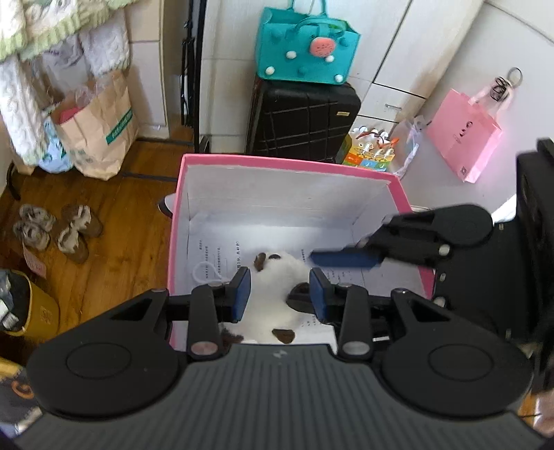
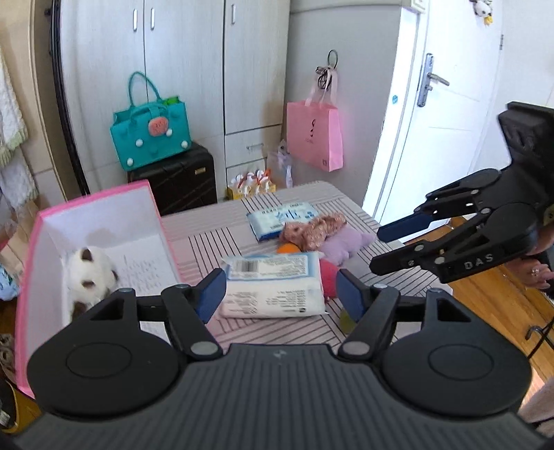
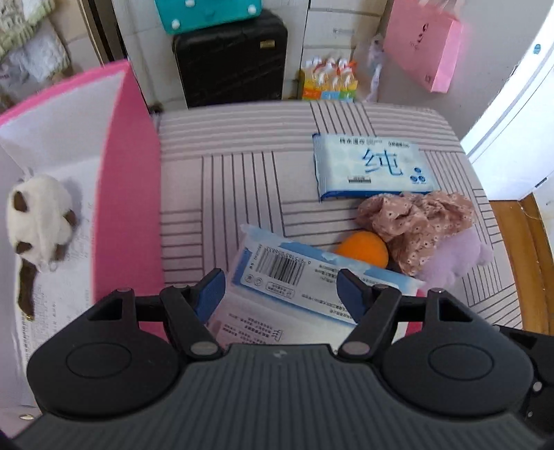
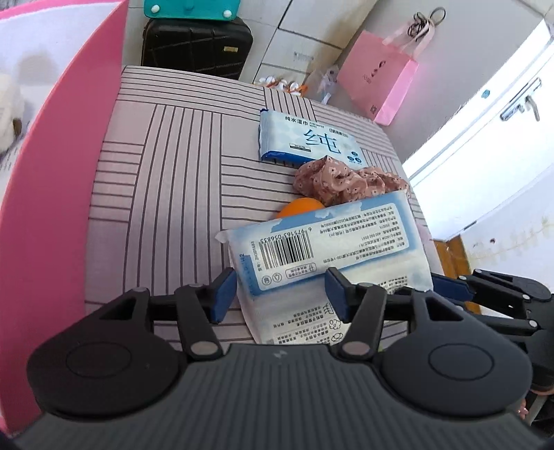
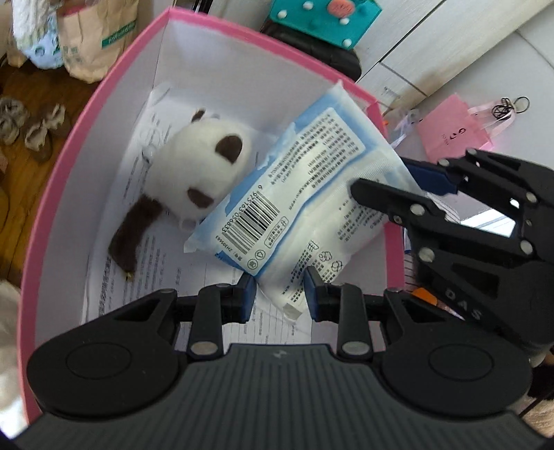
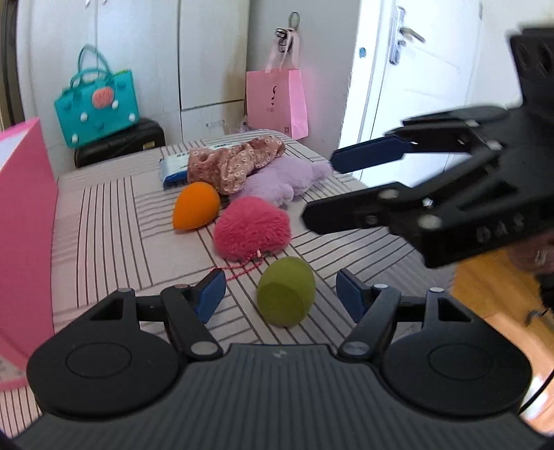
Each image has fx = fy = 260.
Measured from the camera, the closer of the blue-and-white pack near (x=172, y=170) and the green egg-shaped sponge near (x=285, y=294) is the green egg-shaped sponge.
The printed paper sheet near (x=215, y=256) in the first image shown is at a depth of 26.7 centimeters.
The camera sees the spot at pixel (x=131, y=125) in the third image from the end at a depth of 20.2 centimeters.
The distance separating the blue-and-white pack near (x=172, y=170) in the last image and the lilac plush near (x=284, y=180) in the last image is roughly 14.4 centimeters.
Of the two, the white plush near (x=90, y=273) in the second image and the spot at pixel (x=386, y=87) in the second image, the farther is the spot at pixel (x=386, y=87) in the second image.
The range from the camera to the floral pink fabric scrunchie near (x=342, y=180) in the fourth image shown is 19.2 centimeters.
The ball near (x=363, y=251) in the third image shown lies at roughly 18.6 centimeters from the camera.
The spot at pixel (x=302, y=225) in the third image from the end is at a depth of 16.6 centimeters.
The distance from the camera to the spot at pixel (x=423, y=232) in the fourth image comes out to 30.9 centimeters.
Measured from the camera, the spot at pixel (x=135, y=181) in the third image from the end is 18.0 centimeters away.
